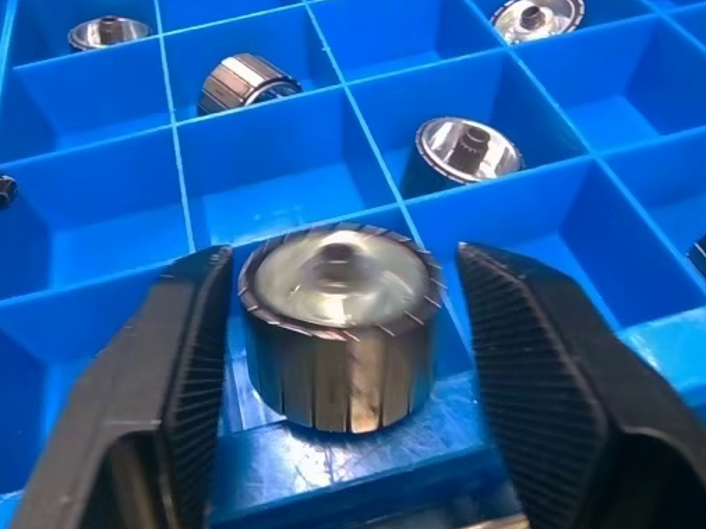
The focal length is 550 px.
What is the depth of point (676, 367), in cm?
9.2
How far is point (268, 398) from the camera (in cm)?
9.3
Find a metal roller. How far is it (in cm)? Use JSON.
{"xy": [341, 299], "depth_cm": 8.9}
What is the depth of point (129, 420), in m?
0.061
